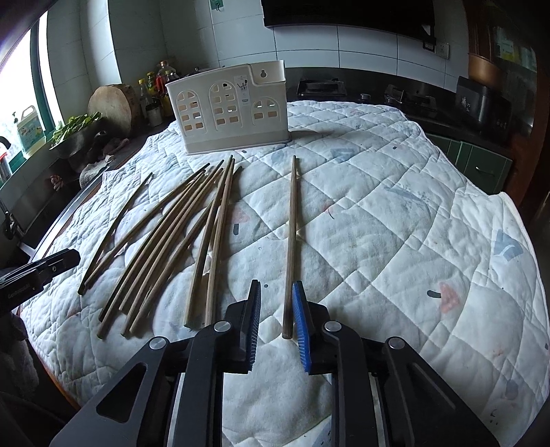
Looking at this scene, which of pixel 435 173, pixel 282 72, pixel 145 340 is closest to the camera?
pixel 145 340

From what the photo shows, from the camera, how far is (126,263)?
0.183m

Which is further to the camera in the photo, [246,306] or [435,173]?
[435,173]

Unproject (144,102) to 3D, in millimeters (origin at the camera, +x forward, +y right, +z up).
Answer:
(694, -588, 598)

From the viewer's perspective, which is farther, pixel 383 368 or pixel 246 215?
pixel 246 215

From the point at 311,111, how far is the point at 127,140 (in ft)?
2.267

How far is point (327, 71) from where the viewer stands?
826 millimetres

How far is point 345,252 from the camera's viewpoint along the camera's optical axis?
167 mm

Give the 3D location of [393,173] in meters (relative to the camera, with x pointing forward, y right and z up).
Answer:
(0.241, 0.158, 0.080)

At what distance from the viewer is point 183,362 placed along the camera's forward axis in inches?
2.48

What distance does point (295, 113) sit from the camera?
1.492ft

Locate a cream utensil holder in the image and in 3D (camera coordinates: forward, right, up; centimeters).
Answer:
[230,110], at (28.4, -6.7, 19.2)

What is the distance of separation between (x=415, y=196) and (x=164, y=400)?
275 millimetres

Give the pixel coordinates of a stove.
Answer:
(319, 87)

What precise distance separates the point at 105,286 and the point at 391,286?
266 mm

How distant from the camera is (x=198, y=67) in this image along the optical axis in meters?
0.885

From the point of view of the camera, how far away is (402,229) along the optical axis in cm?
17.6

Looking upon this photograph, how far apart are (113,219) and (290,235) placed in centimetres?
26.2

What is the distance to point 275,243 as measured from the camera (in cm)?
18.2
